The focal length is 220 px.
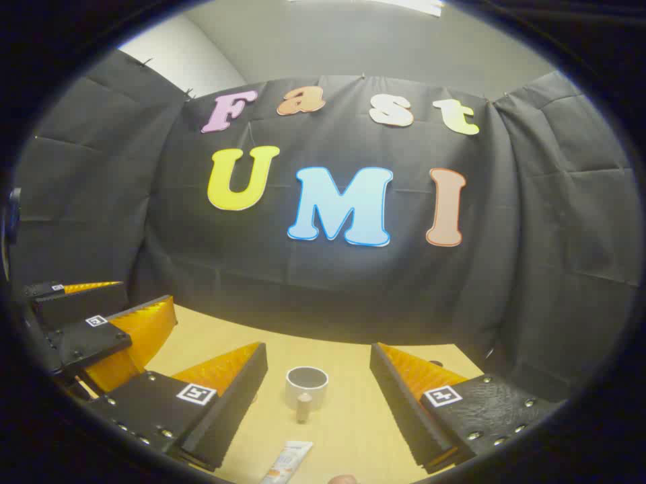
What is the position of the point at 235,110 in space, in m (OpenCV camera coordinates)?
(-0.454, -0.776, 0.860)

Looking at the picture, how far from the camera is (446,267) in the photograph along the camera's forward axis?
0.658 meters

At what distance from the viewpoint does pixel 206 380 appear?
7.5 centimetres

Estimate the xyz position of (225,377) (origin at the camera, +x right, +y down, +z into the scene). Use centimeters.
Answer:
(-5.1, 7.9, 8.3)

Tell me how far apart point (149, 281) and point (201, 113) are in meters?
1.075

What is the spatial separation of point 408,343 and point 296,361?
42.7 cm

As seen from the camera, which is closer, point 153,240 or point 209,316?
point 209,316

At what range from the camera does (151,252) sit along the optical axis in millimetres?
834

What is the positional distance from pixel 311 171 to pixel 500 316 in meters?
0.992

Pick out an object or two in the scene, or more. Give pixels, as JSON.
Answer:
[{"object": "desktop", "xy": [350, 417]}, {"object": "cup", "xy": [307, 386]}]

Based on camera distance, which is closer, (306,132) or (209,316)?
(209,316)

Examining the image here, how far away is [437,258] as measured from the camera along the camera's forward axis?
66.5 cm

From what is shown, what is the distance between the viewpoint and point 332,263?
726 millimetres

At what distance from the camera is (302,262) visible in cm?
74.3

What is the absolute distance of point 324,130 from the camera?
78.7cm

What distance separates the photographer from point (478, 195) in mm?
648

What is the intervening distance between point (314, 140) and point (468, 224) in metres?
0.691
